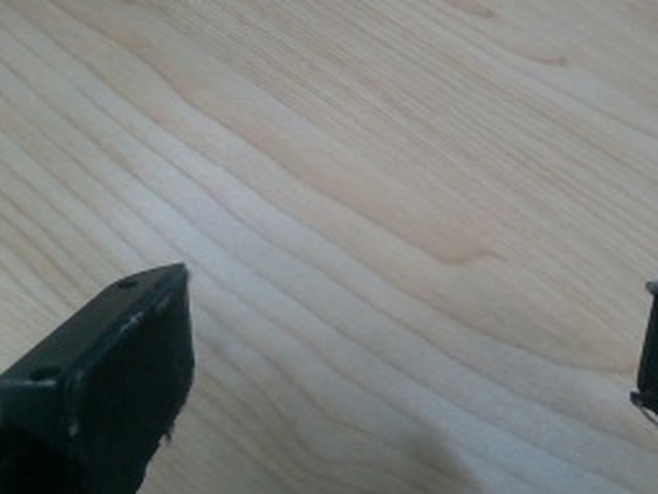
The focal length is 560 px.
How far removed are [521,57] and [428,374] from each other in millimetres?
130

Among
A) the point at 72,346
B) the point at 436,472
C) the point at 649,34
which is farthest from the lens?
the point at 649,34

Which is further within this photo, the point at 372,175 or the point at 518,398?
the point at 372,175

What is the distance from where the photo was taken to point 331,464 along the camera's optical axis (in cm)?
12.0

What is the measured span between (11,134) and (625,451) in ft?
0.574

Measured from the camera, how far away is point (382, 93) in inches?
7.07

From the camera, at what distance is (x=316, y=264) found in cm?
14.4

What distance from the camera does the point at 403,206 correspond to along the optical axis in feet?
0.521

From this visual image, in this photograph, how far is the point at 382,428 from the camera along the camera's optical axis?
125 mm

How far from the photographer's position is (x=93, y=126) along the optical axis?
6.00 inches

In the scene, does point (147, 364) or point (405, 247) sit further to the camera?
point (405, 247)

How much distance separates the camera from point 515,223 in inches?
6.41

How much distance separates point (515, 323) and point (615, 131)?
9.3 centimetres

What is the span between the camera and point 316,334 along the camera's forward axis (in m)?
0.134

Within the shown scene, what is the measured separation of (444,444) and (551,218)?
7.9cm

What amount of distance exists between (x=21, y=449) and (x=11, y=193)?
0.092 m

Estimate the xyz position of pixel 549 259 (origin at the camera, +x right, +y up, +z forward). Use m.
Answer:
(0.064, -0.004, 0.159)

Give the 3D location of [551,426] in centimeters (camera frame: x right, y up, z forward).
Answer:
(5.5, -4.4, 13.3)

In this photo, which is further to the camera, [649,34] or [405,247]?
[649,34]

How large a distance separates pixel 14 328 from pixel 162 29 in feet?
0.330

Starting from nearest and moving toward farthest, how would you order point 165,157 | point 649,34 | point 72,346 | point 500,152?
1. point 72,346
2. point 165,157
3. point 500,152
4. point 649,34

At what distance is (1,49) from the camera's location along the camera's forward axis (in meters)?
0.160

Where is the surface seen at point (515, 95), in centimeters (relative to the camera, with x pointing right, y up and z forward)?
(6.5, 5.2, 19.2)
